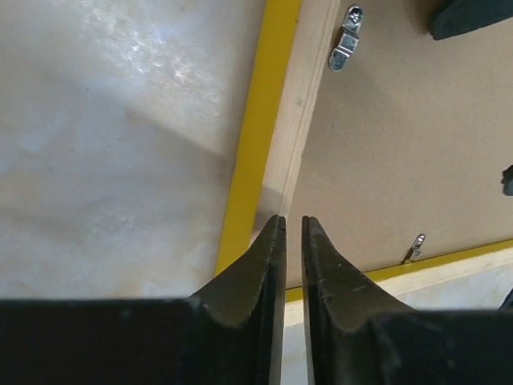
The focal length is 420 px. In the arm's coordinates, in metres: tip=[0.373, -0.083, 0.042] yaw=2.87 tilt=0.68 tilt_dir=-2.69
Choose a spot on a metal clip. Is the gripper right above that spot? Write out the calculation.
Metal clip: at (349, 38)
Spot straight below the gripper: (276, 212)
Offset right in the picture ≈ 0.034 m
Offset up in the picture ≈ 0.060 m
Picture right, in the arm's axes = (cos(yaw), sin(yaw)) = (cos(2.87), sin(2.87)) = (-0.963, 0.268)
Picture up, in the arm's axes = (-sin(yaw), cos(yaw)) = (-0.268, -0.963)
Move = offset right × picture right + offset up × picture up = 0.034 × (-0.963, 0.268) + 0.060 × (-0.268, -0.963) = (-0.049, -0.049) m
Target = tip + move = (0.373, -0.083) + (-0.049, -0.049) = (0.324, -0.132) m
Distance to move = √((-0.049)² + (-0.049)²) = 0.069 m
Lined up (within 0.02 m)? 0.069 ≥ 0.02, so no
